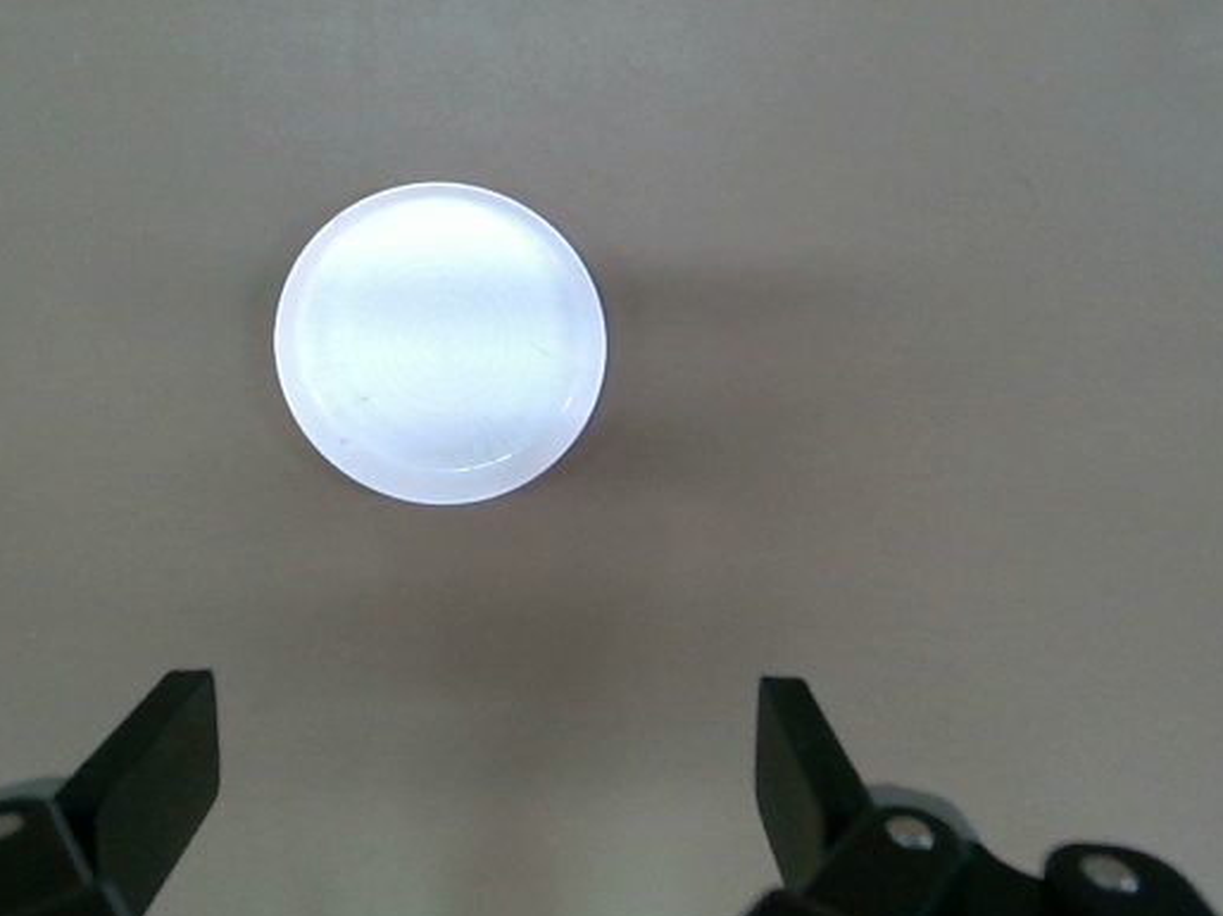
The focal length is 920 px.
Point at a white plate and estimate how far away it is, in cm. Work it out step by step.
Position in the image: (441, 336)
Edge pixels: (324, 227), (556, 459)
Size in the image = sqrt((556 - 324)^2 + (459 - 227)^2) = 328 px
Actual size: about 18.4 cm
Distance = focal length * actual size / size in the image = 920 * 18.4 / 328 = 51.6 cm
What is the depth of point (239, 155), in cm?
50.4
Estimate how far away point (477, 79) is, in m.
0.50
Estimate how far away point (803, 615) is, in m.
0.58
